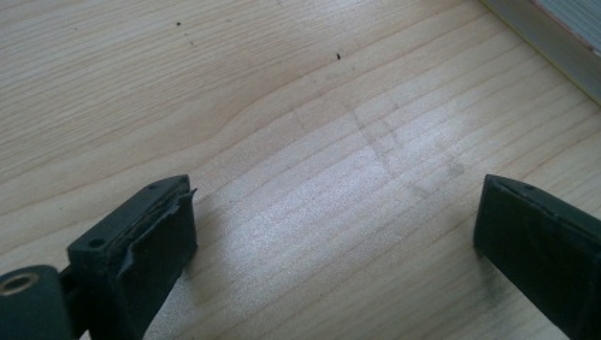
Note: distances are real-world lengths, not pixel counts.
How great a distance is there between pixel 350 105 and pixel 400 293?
68mm

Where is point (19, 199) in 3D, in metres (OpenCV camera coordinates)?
(-0.098, 0.010, 0.107)

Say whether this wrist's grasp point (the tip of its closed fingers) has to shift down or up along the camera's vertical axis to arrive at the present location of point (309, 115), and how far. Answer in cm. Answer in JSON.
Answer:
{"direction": "up", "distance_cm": 2.8}

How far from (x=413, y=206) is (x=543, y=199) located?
0.04 metres

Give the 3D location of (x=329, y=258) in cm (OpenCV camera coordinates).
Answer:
(0.9, 2.8, 9.8)

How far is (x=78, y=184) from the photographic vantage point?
0.354 ft

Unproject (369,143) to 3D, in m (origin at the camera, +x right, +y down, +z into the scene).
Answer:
(0.025, -0.010, 0.111)

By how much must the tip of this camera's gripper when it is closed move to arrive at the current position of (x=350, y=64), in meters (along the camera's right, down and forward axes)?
(0.011, -0.050, 0.010)

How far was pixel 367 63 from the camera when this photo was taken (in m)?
0.12

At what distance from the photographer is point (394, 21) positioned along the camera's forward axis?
0.13 meters

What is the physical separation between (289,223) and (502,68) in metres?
0.10

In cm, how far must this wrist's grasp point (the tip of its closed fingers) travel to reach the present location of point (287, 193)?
1.7

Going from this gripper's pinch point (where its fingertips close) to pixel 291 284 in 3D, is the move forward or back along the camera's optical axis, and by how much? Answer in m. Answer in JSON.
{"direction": "back", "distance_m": 0.018}

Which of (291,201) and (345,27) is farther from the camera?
(345,27)

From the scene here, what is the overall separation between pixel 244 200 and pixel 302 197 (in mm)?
20

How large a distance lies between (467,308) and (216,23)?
14.2 centimetres

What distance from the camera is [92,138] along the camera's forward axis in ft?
0.37

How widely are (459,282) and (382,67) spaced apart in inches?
3.27

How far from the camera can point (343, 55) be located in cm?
12.6

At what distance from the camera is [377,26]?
0.13 metres

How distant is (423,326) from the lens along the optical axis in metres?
0.09

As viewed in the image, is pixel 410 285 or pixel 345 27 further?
pixel 345 27

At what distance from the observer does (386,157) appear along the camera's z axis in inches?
4.30

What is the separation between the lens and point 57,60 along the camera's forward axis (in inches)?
5.00
